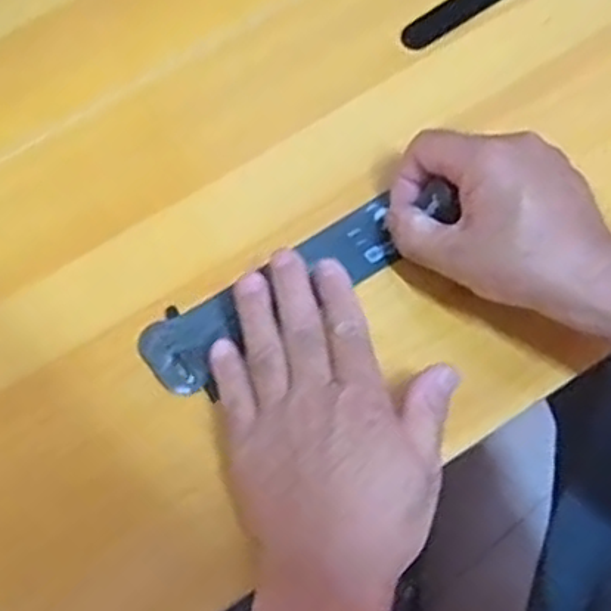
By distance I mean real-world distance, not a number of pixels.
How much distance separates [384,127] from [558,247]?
15.0 centimetres

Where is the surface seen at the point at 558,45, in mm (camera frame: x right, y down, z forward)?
(157, -160, 546)

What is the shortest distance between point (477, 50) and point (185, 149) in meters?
0.193

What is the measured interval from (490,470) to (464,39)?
56.8cm

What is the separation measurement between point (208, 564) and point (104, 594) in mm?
56

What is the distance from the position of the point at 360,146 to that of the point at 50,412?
23.8 centimetres

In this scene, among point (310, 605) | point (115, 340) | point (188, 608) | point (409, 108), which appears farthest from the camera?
point (409, 108)

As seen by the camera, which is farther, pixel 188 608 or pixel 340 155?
pixel 340 155

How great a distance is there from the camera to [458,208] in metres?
0.449

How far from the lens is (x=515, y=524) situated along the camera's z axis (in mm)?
951

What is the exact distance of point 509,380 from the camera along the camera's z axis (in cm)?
48.4

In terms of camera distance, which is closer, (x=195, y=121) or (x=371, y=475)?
(x=371, y=475)

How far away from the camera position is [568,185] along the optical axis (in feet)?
1.417

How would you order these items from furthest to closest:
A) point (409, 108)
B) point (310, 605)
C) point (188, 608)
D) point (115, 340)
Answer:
point (409, 108) → point (115, 340) → point (188, 608) → point (310, 605)

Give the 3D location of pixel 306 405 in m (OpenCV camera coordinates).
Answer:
(0.000, 0.049, 0.401)

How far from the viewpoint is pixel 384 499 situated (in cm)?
38.0

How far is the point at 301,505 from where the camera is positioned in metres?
0.376

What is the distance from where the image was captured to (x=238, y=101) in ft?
1.668

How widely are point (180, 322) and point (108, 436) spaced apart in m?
0.075

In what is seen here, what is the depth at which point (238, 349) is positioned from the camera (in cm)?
43.4

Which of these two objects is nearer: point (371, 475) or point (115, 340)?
point (371, 475)

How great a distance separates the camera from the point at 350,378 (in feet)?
1.319

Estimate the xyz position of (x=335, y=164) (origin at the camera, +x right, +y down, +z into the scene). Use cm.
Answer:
(1.7, -8.2, 51.0)
